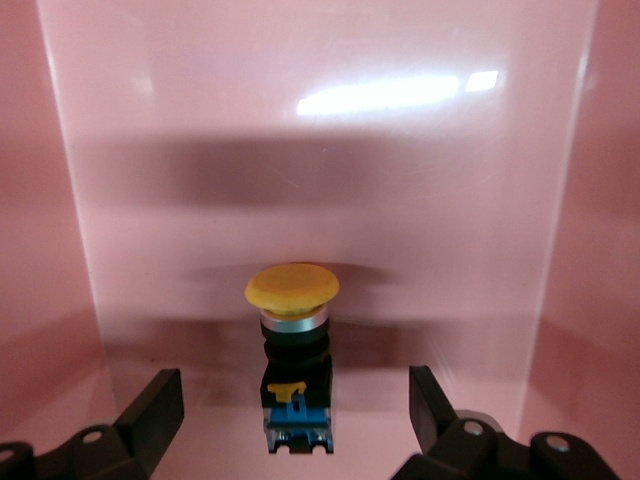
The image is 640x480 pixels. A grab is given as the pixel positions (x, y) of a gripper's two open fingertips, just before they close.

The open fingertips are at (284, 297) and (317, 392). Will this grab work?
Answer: No

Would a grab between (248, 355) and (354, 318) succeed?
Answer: Yes

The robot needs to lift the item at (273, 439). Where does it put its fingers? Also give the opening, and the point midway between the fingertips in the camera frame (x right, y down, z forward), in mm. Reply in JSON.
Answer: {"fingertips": [[246, 345], [357, 348]], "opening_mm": 52, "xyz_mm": [-10, 49, 180]}

